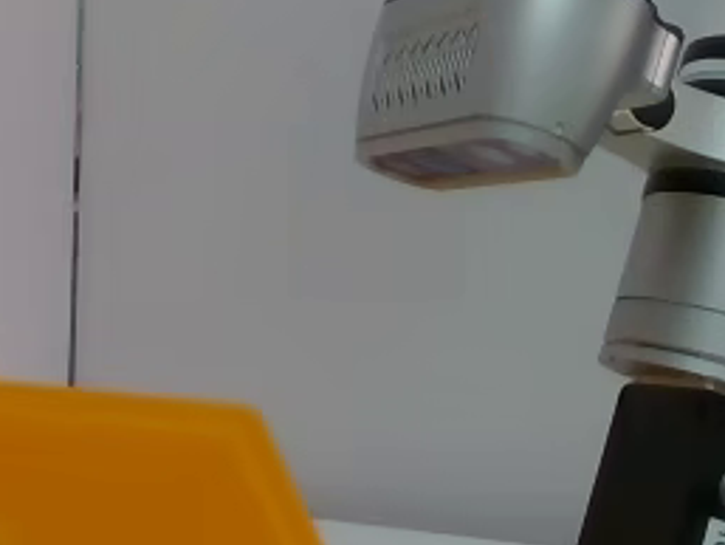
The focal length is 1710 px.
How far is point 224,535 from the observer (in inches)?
19.55

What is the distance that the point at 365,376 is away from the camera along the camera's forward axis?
85.1cm

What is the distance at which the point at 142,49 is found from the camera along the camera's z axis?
33.91 inches

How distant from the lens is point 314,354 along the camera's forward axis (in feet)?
2.810

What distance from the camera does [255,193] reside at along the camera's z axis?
855 millimetres

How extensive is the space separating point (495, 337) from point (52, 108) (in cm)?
24.2

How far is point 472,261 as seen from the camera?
0.832m

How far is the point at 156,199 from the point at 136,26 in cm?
8.5

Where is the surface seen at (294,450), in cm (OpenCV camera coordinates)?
(-3.4, 8.9, 86.5)

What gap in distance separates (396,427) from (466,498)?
4.9cm

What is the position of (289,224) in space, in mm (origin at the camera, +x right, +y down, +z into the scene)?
(-36, -24, 853)

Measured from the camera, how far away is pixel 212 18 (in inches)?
33.48

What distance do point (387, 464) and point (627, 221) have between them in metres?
0.170

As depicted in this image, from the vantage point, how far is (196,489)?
49.8 cm

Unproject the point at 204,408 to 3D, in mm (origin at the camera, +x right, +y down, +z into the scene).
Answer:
(-45, 39, 499)

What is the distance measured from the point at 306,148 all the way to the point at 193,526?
0.373 m

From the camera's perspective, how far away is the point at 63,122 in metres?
0.863

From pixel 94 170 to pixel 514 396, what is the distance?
0.782 ft
